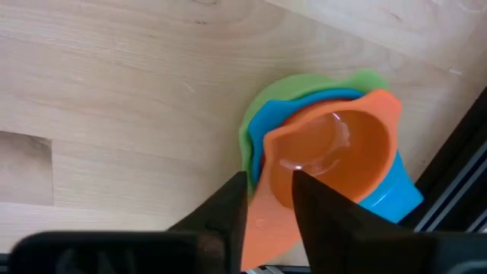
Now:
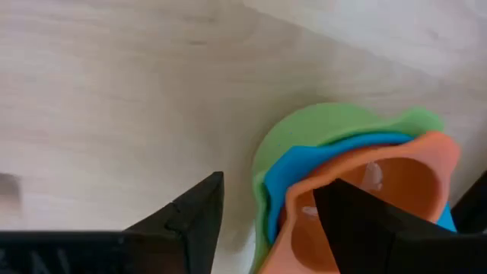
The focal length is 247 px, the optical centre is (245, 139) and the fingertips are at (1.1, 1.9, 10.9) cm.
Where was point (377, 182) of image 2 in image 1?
[345, 140]
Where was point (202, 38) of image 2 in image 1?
[205, 18]
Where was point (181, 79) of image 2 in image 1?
[186, 53]
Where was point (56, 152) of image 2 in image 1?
[80, 117]
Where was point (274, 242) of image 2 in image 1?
[257, 182]
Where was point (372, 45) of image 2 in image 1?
[344, 25]
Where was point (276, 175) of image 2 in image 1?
[256, 123]
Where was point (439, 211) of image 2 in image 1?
[391, 160]
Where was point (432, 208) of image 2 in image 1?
[386, 157]
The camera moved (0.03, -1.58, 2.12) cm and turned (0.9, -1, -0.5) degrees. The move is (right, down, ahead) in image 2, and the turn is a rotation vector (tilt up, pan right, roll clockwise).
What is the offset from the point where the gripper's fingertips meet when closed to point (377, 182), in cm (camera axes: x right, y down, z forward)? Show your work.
Same point in image 1: (345, 140)
Lens distortion: small
Corrected for the turn = (345, 140) rotated by (-0.9, 1, 0.5) degrees = (350, 145)
Parallax in y = 145 - 182 = -37 px
Pixels from centre = 145 - 139 = 6 px
Depth = (focal length · move down - pixels from centre · move ahead) / parallax = (247 · (-1.58) - 6 · 2.12) / (-37) = (-390.26 - 12.72) / (-37) = -402.98 / (-37) = 10.9 cm
Right of the camera = (x - centre x) · depth / focal length = (377 - 245) · 10.9 / 247 = 5.8 cm
Down from the camera = (y - centre y) · depth / focal length = (182 - 139) · 10.9 / 247 = 1.9 cm
Offset = (right, down, depth) - fingertips = (5.8, 1.9, 10.9) - (1.1, 1.9, 10.9) = (4.7, 0.0, 0.0) cm
Between the fingers? maybe
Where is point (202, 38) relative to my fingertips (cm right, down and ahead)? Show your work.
Same point in image 1: (205, 18)
Lens distortion: small
Corrected for the turn = (205, 18) rotated by (-0.9, 1, 0.5) degrees = (211, 23)
Parallax in y = 23 - 38 = -15 px
Pixels from centre = 23 - 139 = -116 px
Depth = (focal length · move down - pixels from centre · move ahead) / parallax = (247 · (-1.58) - (-116) · 2.12) / (-15) = (-390.26 - (-245.92)) / (-15) = -144.34 / (-15) = 9.6 cm
Right of the camera = (x - centre x) · depth / focal length = (202 - 245) · 9.6 / 247 = -1.7 cm
Down from the camera = (y - centre y) · depth / focal length = (38 - 139) · 9.6 / 247 = -3.9 cm
Offset = (right, down, depth) - fingertips = (-1.7, -3.9, 9.6) - (1.1, 1.9, 10.9) = (-2.8, -5.8, -1.3) cm
Between the fingers? no
